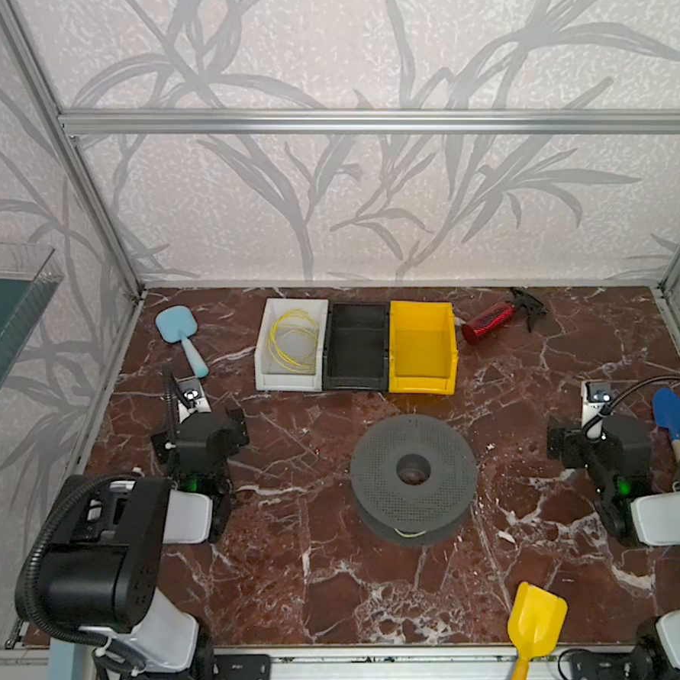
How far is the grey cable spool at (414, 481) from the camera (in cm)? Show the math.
Actual size ≈ 19.9 cm
Opposite edges: (350, 481), (478, 481)
Apparent size = 478 - 350 = 128 px
Focal length ≈ 560 px
Depth = focal length * actual size / apparent size = 560 * 19.9 / 128 = 87.1 cm
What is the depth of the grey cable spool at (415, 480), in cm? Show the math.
Actual size ≈ 21.1 cm
Opposite edges: (415, 413), (415, 547)
Apparent size = 547 - 413 = 134 px
Depth = focal length * actual size / apparent size = 560 * 21.1 / 134 = 88.2 cm
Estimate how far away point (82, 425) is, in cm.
107.2
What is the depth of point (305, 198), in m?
1.114
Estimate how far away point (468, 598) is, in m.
0.826
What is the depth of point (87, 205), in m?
1.070
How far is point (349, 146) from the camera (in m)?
1.030
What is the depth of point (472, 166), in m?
1.067
